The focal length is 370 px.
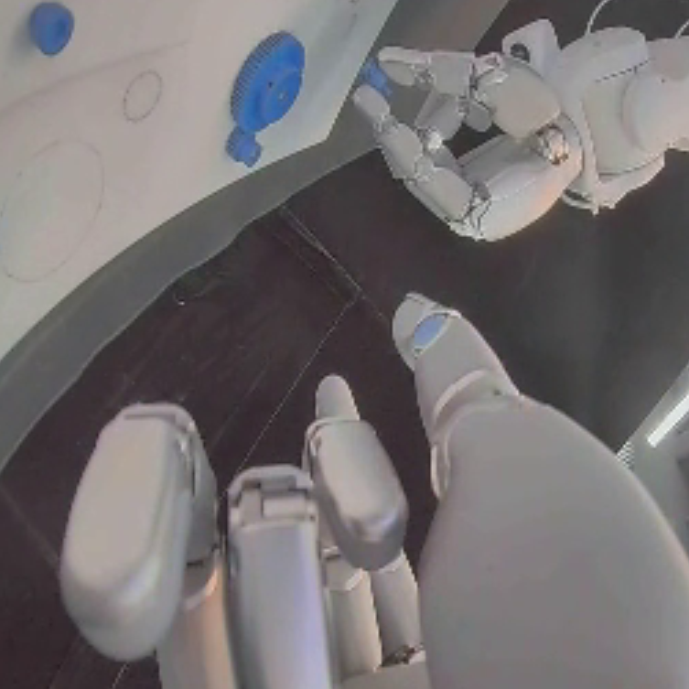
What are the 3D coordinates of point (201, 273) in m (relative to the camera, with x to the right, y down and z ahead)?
(-0.274, -0.114, 0.706)

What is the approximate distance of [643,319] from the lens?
2.596 feet

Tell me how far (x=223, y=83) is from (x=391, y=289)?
744 mm

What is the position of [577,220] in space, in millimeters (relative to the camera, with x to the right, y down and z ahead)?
(525, -258, 748)

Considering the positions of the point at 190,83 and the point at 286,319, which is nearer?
the point at 190,83

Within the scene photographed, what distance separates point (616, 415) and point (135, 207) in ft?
4.044

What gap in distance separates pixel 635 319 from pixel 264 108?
3.265 feet

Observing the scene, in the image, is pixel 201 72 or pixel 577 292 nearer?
pixel 201 72

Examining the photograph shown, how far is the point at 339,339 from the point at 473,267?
0.353 metres

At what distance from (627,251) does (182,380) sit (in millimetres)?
1008

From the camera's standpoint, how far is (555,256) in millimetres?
799

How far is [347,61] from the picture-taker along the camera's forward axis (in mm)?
328

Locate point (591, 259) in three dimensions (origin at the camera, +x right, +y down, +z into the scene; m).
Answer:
(0.587, -0.195, 0.774)

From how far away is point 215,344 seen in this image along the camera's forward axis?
719mm

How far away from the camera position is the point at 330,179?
2.791 ft

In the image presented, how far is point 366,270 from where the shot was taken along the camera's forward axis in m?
0.933

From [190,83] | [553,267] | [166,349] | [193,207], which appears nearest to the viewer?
[190,83]

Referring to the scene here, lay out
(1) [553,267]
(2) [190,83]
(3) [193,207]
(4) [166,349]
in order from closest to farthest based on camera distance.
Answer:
(2) [190,83] < (3) [193,207] < (4) [166,349] < (1) [553,267]

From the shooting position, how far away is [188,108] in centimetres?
21.2

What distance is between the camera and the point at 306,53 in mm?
270

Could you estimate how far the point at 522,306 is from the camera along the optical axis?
878 millimetres

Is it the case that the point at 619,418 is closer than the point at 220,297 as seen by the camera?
No

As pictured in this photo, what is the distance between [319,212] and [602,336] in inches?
30.79
